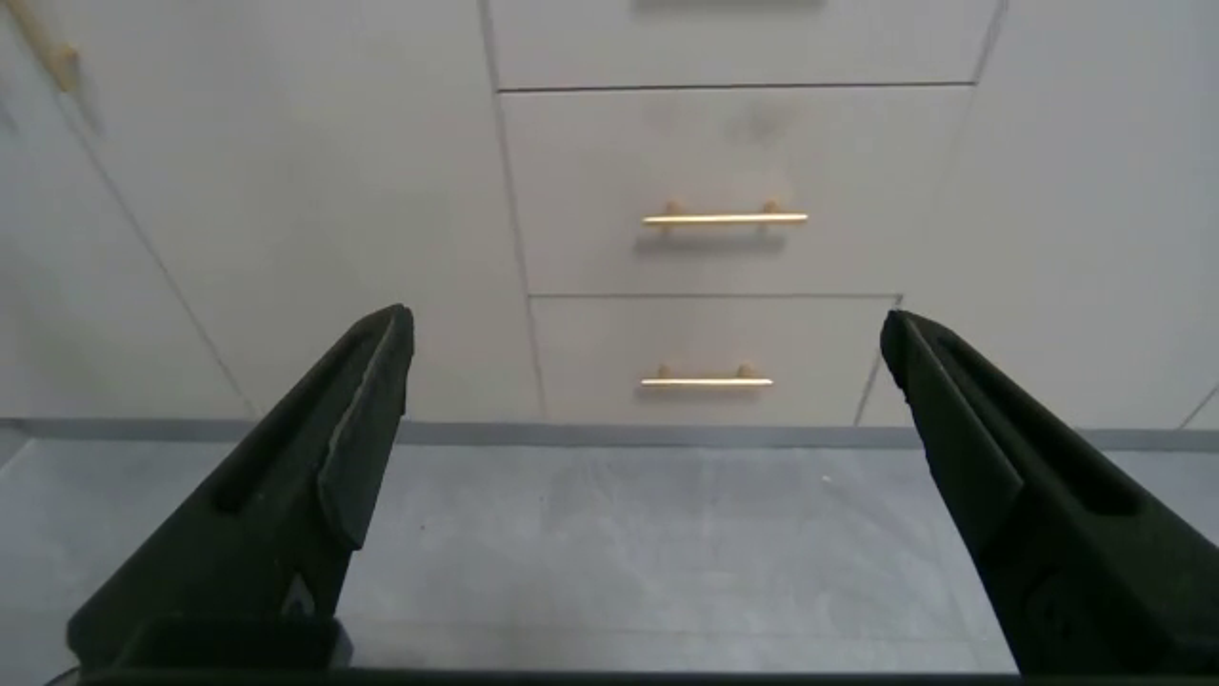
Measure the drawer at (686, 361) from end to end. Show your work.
Physical span ≈ 38.5 cm
Edge pixels: (539, 361), (873, 361)
Span in pixels = 873 - 539 = 334 px
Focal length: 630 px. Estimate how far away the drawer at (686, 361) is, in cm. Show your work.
Depth = focal length · physical span / span in pixels = 630 · 38.5 / 334 = 72.6 cm
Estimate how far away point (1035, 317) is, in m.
0.667
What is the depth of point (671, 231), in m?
0.611
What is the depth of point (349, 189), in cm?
60.2
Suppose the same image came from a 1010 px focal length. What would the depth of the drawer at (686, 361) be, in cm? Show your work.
Depth = focal length · physical span / span in pixels = 1010 · 38.5 / 334 = 116.4 cm
